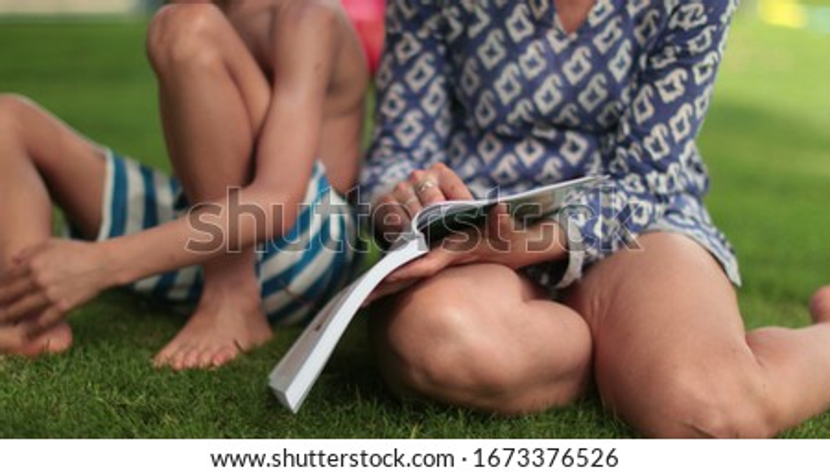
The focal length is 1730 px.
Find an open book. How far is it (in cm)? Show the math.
Position in the image: (399, 255)
Edges: (270, 377), (602, 178)
Span in pixels = √((602 − 270)² + (377 − 178)²) = 387 px
Physical span ≈ 34.1 cm
Depth = focal length × physical span ÷ span in pixels = 1730 × 34.1 ÷ 387 = 152.4 cm
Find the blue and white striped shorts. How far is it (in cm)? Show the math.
Position in the image: (277, 259)
Edges: (104, 207), (351, 268)
Span in pixels = √((351 − 104)² + (268 − 207)²) = 254 px
Physical span ≈ 27.5 cm
Depth = focal length × physical span ÷ span in pixels = 1730 × 27.5 ÷ 254 = 187.3 cm
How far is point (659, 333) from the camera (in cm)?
158.5
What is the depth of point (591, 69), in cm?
173.0
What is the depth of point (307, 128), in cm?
174.2
